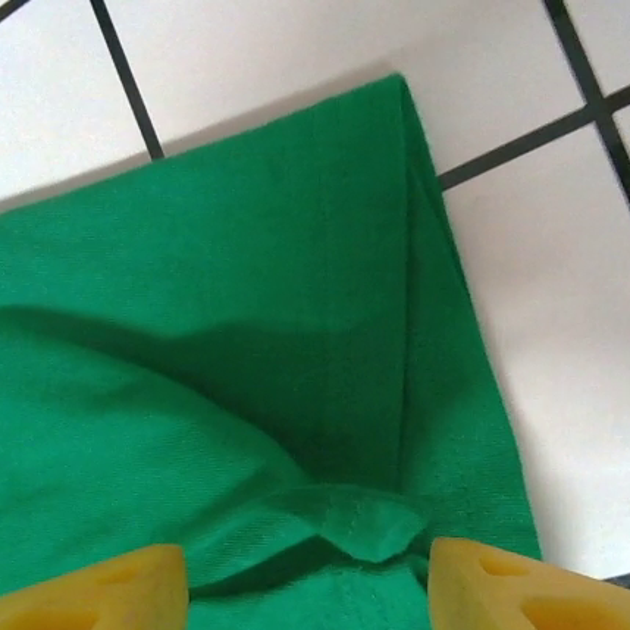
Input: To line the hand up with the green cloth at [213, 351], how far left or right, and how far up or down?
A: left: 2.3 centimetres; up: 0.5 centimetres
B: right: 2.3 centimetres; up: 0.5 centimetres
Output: A
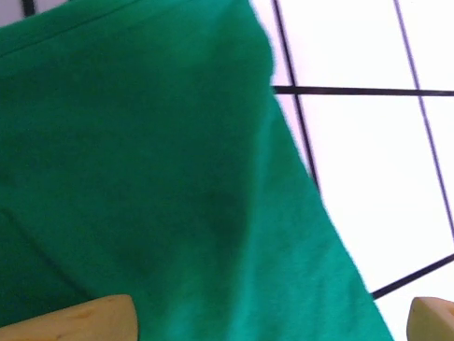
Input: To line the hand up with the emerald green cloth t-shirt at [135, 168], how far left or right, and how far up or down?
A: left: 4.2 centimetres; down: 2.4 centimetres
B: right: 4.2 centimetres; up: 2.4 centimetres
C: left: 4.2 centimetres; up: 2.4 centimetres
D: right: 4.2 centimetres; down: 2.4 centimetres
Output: C
